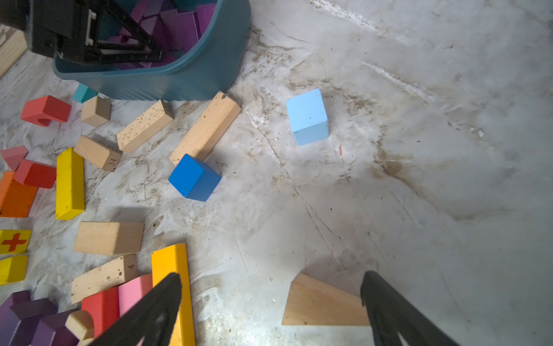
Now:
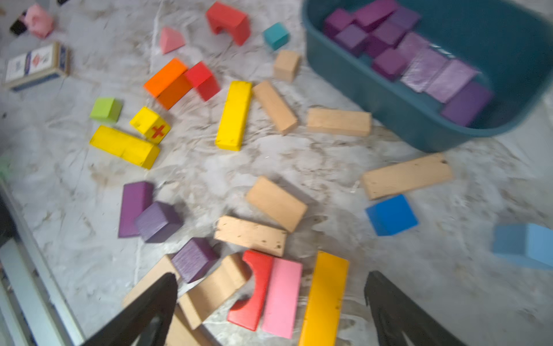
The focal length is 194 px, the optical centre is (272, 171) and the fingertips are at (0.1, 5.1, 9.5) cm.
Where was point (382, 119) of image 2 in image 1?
[177, 97]
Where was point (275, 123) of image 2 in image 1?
[98, 165]
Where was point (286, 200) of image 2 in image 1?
[102, 229]
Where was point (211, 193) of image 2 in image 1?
[73, 263]
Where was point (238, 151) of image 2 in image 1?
[84, 211]
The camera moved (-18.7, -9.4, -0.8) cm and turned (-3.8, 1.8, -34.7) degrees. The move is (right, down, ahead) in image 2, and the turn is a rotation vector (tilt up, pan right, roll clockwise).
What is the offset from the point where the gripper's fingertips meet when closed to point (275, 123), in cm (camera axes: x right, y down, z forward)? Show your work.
In image 1: (98, 165)
Lens distortion: small
With the camera's turn undone = (98, 165) rotated by (3.8, -1.8, 34.7) degrees = (123, 47)
Shift in x = 123 - 275 = -152 px
Pixels from centre = 123 - 272 = -149 px
Depth = (focal length * move right - pixels from centre * move ahead) / shift = (194 * (-18.7) - (-149) * (-0.8)) / (-152) = (-3627.8 - 119.2) / (-152) = -3747 / (-152) = 24.7 cm
Right of the camera: about 0.4 cm
Down from the camera: about -5.8 cm
Offset = (right, down, depth) - fingertips = (0.4, -5.8, 24.7) - (0.1, 5.1, 9.5) = (0.3, -10.9, 15.2) cm
Between the fingers? no
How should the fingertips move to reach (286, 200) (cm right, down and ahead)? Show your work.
In image 1: (102, 229)
Lens distortion: small
With the camera's turn undone = (102, 229) rotated by (3.8, -1.8, 34.7) degrees = (92, 106)
Shift in x = 92 - 286 = -194 px
Pixels from centre = 92 - 272 = -180 px
Depth = (focal length * move right - pixels from centre * move ahead) / shift = (194 * (-18.7) - (-180) * (-0.8)) / (-194) = (-3627.8 - 144) / (-194) = -3771.8 / (-194) = 19.4 cm
Right of the camera: about 1.4 cm
Down from the camera: about 2.7 cm
Offset = (right, down, depth) - fingertips = (1.4, 2.7, 19.4) - (0.1, 5.1, 9.5) = (1.3, -2.4, 9.9) cm
Between the fingers? no
